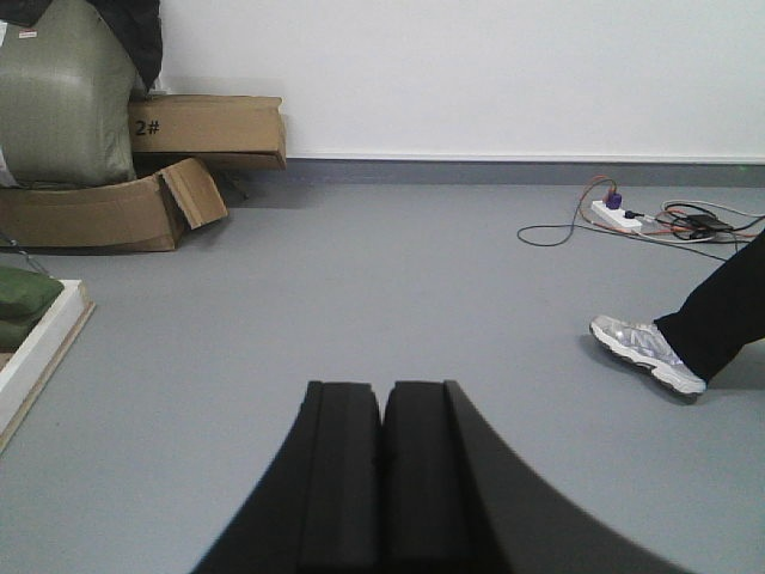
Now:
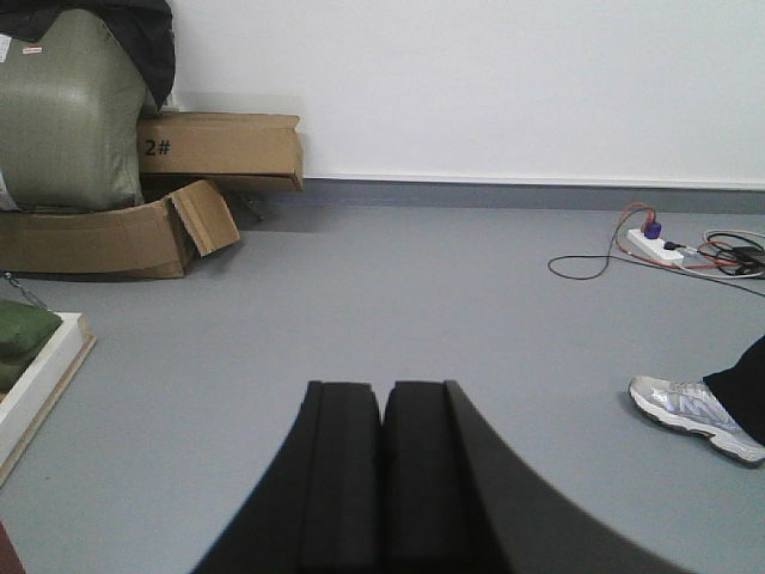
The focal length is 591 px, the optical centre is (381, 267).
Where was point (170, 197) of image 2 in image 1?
[161, 173]
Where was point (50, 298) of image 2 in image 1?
[51, 268]
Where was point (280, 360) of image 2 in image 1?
[268, 320]
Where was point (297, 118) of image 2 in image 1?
[279, 100]
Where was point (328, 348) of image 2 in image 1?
[313, 309]
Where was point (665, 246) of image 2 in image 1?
[625, 215]
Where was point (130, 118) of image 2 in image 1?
[122, 100]
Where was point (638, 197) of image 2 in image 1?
[602, 172]
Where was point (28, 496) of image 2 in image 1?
[41, 438]
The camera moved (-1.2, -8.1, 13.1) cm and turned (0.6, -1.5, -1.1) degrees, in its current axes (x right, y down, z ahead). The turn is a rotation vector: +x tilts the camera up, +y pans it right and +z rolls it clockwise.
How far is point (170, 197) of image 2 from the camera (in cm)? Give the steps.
In image 1: (161, 173)
Lens distortion: small
With the camera's turn undone = (161, 173) rotated by (-0.6, 1.5, 1.1) degrees = (181, 176)
Parallax in y = 176 - 197 = -21 px
Pixels from centre = 176 - 267 = -91 px
Depth = (focal length · move down - pixels from centre · move ahead) / parallax = (591 · (-8.1) - (-91) · 13.1) / (-21) = (-4787.1 - (-1192.1)) / (-21) = -3595 / (-21) = 171.2 cm
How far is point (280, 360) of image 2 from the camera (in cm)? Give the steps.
In image 1: (268, 320)
Lens distortion: small
With the camera's turn undone = (268, 320) rotated by (-0.6, 1.5, 1.1) degrees = (283, 324)
Parallax in y = 324 - 360 = -36 px
Pixels from centre = 324 - 267 = 57 px
Depth = (focal length · move down - pixels from centre · move ahead) / parallax = (591 · (-8.1) - 57 · 13.1) / (-36) = (-4787.1 - 746.7) / (-36) = -5533.8 / (-36) = 153.7 cm
